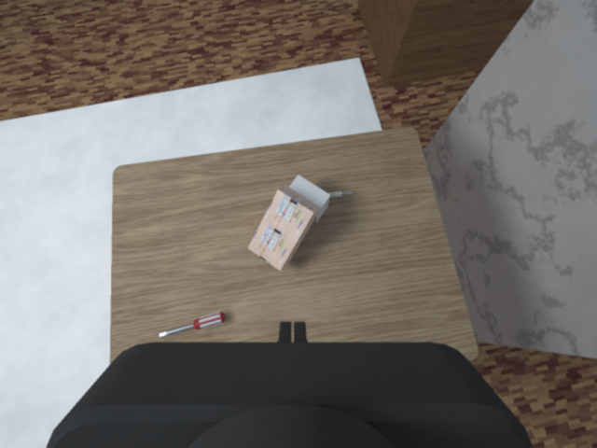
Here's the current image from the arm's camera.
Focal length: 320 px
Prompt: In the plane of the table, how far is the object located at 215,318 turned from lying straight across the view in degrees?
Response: 16°.

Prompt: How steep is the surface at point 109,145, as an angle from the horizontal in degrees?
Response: 0°.

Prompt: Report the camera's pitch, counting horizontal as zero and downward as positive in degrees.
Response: 74°.

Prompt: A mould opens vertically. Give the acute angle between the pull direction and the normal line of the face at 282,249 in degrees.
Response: 35°.

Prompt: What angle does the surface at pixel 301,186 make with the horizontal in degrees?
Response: 0°.

